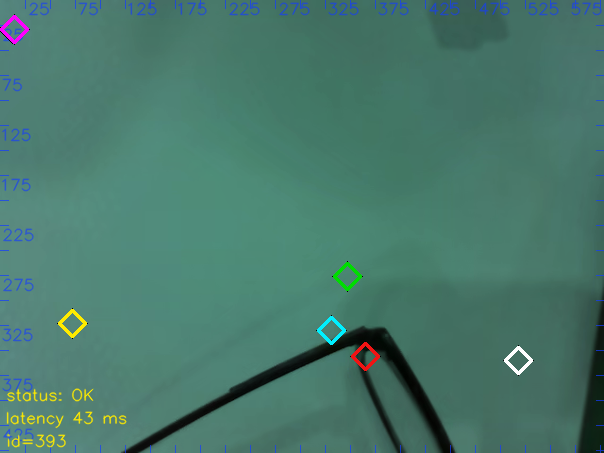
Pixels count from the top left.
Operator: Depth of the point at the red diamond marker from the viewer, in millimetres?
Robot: approx. 191 millimeters
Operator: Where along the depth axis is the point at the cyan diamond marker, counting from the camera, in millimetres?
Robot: approx. 189 millimeters
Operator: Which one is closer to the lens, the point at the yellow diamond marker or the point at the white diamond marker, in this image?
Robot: the point at the yellow diamond marker
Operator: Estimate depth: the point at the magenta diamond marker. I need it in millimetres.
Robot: approx. 178 millimeters
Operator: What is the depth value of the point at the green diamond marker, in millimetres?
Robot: approx. 193 millimeters
